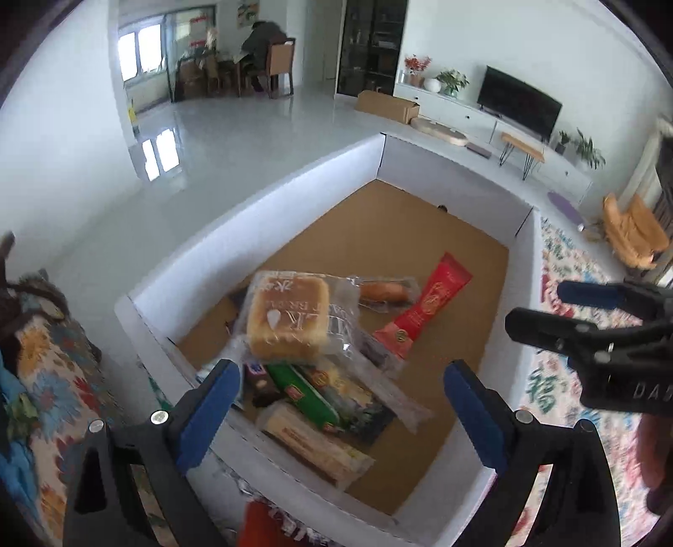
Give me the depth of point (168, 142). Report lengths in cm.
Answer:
I'd estimate 184.3 cm.
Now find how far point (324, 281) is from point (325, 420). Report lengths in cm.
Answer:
I'd say 12.2 cm.
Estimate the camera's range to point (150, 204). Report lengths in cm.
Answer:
125.1 cm, roughly.
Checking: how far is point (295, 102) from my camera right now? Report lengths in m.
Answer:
Its depth is about 2.544 m.
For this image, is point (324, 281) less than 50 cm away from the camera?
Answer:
yes
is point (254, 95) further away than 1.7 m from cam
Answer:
yes
